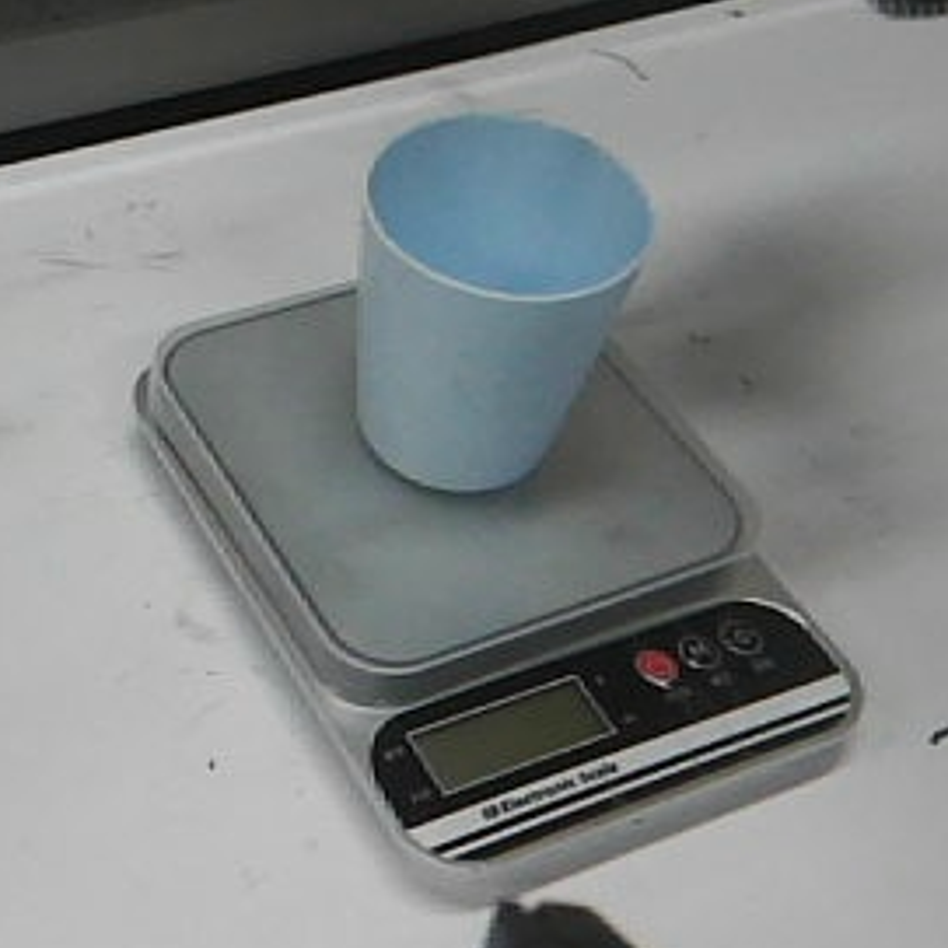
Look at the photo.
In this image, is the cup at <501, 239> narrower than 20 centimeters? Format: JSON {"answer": true}
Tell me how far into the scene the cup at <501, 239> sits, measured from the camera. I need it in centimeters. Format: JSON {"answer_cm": 47.7}
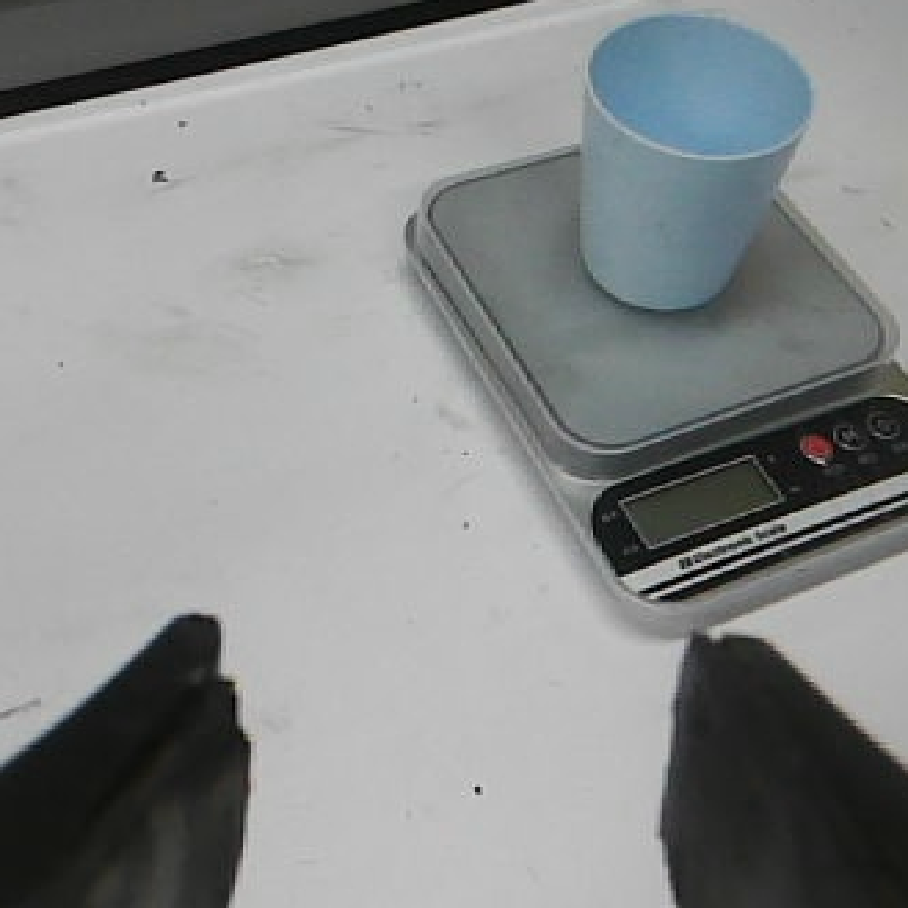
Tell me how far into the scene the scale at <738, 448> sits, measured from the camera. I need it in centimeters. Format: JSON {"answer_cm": 47.2}
